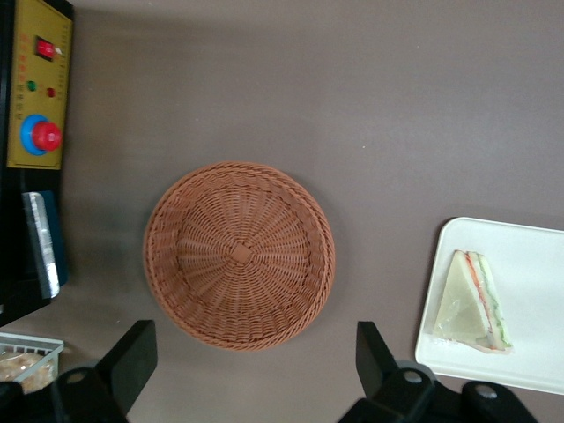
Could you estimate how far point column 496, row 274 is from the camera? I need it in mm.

542 mm.

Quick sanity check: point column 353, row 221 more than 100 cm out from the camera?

No.

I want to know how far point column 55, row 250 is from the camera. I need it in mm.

521 mm.

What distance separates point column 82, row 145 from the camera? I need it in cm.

56.5 cm.

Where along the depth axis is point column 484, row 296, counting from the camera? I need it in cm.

53.4 cm.

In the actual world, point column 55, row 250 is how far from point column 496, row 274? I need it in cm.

69.1 cm.

